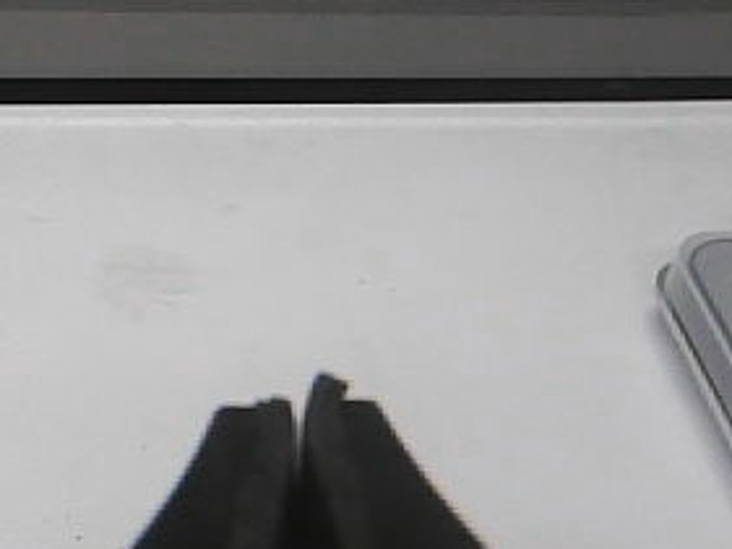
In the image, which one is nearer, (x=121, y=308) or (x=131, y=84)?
(x=121, y=308)

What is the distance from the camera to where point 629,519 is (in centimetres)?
42.1

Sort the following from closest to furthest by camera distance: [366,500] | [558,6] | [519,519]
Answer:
[366,500]
[519,519]
[558,6]

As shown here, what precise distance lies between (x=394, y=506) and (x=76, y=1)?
480 millimetres

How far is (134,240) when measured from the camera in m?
0.499

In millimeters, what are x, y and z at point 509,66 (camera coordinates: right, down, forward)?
(67, -98, 602)

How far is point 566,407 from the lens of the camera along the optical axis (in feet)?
1.503

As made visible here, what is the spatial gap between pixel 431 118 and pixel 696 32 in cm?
13.1

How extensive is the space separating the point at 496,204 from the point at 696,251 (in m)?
0.095

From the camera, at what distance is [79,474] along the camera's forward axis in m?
0.405

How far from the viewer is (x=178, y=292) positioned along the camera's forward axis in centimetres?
47.8

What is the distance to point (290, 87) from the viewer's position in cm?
58.8

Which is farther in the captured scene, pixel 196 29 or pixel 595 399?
pixel 196 29

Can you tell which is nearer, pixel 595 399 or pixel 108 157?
pixel 595 399

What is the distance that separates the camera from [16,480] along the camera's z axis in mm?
400

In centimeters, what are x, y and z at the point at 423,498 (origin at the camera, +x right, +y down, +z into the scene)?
(0.4, 1.6, 9.6)

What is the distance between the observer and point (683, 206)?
56.4cm

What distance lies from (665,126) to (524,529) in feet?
0.879

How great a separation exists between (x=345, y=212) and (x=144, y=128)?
0.101 metres

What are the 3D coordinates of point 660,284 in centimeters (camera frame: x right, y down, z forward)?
(11.0, 0.4, 49.3)

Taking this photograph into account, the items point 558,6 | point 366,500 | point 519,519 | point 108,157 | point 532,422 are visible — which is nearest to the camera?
point 366,500

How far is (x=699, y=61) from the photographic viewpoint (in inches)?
24.30
